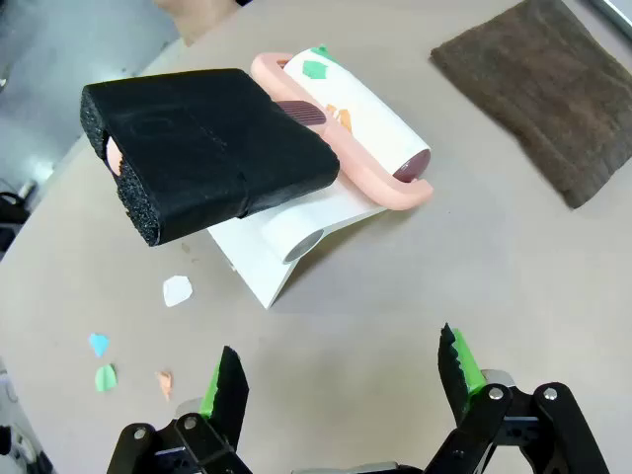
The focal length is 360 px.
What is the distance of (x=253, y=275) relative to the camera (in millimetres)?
232

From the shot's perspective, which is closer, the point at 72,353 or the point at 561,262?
the point at 561,262

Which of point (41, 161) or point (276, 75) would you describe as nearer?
point (276, 75)

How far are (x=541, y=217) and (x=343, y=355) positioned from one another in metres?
0.17

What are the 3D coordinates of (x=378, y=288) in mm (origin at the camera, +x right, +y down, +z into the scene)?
(38, 22, 238)

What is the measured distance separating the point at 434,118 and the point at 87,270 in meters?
0.32

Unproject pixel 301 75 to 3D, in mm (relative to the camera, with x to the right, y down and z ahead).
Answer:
(-13, -109, 198)

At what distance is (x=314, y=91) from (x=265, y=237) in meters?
0.10

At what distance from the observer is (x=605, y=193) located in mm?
219

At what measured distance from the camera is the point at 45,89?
0.82m

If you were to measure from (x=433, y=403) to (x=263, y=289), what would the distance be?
0.14 meters

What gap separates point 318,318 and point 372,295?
4.0 cm

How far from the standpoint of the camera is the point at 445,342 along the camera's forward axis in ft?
0.41

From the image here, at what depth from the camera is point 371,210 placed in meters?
0.18

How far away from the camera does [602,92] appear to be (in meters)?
0.21

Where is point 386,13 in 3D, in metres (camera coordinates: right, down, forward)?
(0.056, -0.214, 0.262)

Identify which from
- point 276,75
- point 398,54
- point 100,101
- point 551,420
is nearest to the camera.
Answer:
point 551,420

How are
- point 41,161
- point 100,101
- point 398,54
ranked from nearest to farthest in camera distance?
point 100,101
point 398,54
point 41,161

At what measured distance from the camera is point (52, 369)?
27.1cm

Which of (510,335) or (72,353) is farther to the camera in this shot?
(72,353)

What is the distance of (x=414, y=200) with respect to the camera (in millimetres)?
177

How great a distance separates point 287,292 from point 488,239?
0.476ft

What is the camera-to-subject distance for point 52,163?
105.3 cm
